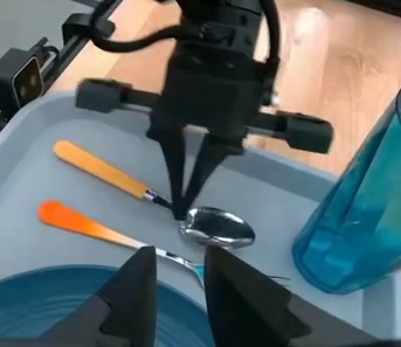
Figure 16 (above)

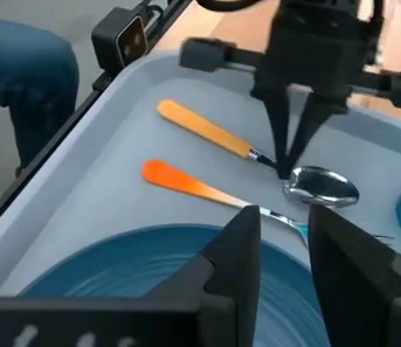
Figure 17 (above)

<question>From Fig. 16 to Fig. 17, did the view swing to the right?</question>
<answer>No</answer>
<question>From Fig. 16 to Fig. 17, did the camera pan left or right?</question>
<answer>Left</answer>
